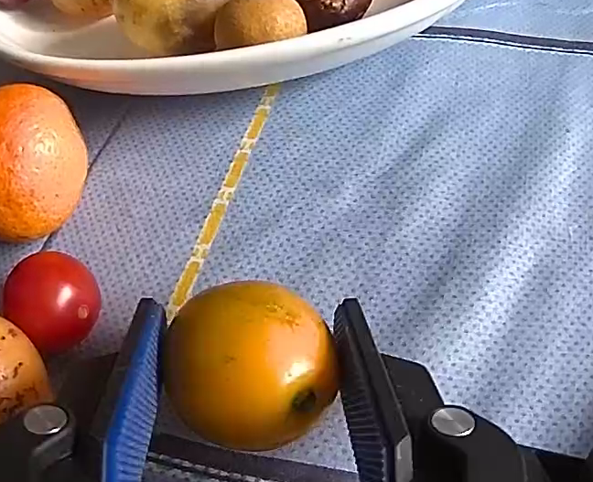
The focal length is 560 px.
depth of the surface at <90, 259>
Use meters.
Roughly 0.165 m from the viewpoint.
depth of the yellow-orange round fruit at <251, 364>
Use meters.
Roughly 0.106 m from the viewpoint.
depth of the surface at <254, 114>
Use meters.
Roughly 0.190 m from the viewpoint.
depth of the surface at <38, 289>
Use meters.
Roughly 0.134 m from the viewpoint.
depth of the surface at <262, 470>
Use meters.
Roughly 0.126 m from the viewpoint.
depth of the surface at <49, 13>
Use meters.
Roughly 0.222 m from the viewpoint.
